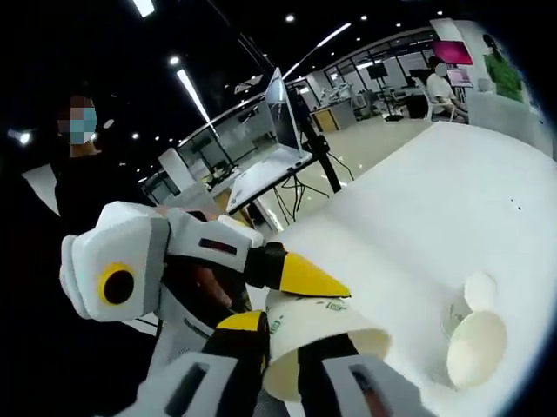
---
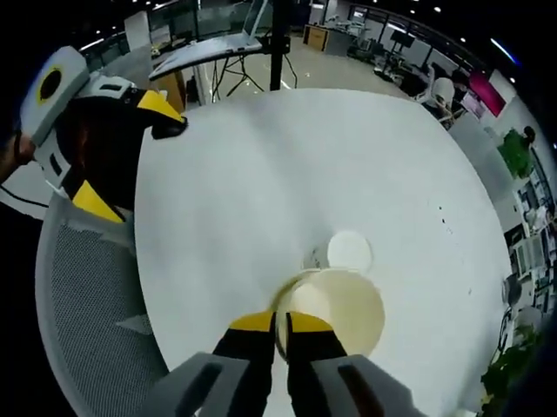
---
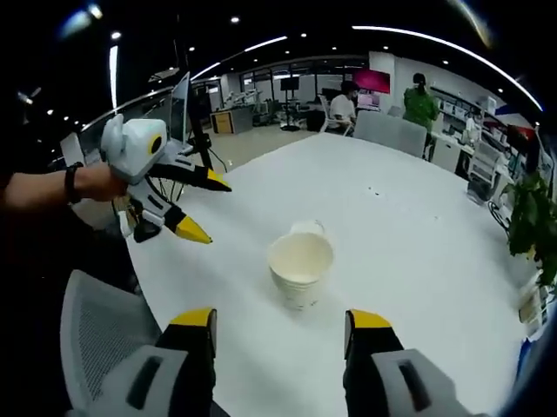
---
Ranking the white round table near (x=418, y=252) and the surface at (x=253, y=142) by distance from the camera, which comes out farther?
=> the surface at (x=253, y=142)
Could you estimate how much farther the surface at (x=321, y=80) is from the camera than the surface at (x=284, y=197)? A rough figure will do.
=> 3216 mm
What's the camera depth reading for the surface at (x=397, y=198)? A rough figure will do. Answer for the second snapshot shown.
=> 309 mm
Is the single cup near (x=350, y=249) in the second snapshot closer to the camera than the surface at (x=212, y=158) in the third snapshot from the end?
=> yes
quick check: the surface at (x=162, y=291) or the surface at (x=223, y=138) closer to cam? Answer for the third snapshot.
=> the surface at (x=162, y=291)
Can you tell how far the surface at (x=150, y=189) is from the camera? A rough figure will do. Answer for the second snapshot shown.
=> 274 mm
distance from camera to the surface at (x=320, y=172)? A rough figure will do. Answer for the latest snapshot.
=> 608 mm
